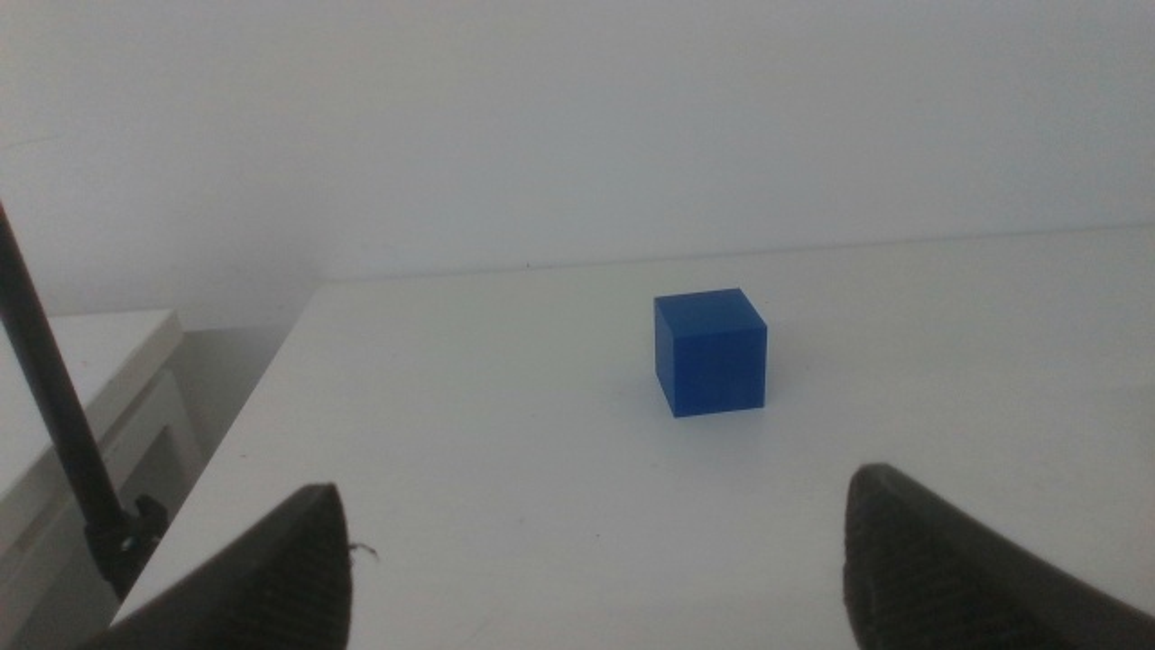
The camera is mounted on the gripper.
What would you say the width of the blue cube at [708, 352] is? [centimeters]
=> 6.1 cm
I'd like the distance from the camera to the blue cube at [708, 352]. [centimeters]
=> 42.5 cm
